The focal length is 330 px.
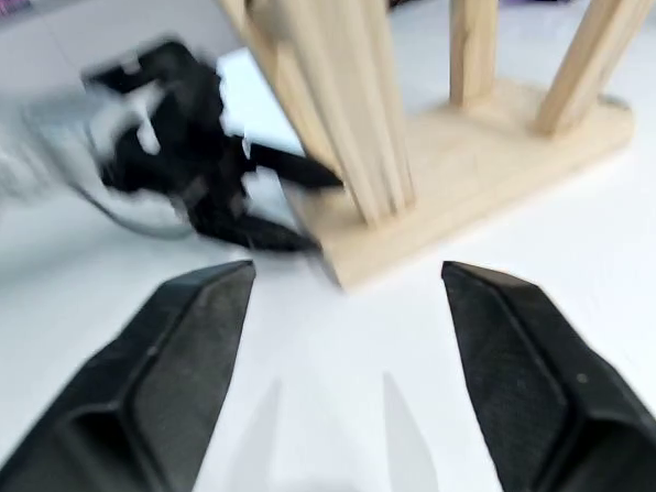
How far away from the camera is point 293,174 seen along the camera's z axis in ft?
0.842

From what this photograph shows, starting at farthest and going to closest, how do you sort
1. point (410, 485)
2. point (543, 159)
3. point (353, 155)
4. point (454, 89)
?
1. point (454, 89)
2. point (543, 159)
3. point (353, 155)
4. point (410, 485)

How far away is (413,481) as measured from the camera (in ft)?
0.434

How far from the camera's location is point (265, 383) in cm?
18.4

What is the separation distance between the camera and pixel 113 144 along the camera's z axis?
0.226m

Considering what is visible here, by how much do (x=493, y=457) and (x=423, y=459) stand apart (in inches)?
3.23

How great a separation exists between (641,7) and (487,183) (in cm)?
13.0

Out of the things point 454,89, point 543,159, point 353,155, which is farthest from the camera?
point 454,89

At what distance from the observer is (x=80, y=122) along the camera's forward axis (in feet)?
0.733

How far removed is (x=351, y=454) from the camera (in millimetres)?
147

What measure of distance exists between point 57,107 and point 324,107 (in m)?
0.197

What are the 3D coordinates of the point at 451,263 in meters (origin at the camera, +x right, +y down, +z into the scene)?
(0.036, 0.005, 0.097)

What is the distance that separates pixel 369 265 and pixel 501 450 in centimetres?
15.7

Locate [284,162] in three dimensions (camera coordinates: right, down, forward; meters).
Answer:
(-0.032, -0.063, 0.254)

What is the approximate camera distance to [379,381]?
6.60 inches

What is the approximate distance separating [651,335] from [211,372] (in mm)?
193

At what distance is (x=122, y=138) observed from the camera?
8.86 inches

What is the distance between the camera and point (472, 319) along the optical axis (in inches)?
3.14

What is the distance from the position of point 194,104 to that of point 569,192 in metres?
0.254

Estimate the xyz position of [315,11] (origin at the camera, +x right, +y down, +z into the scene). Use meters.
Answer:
(-0.005, -0.085, 0.125)

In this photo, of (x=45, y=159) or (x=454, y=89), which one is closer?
(x=45, y=159)

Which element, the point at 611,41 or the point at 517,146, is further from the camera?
the point at 517,146

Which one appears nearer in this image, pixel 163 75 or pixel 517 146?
pixel 163 75
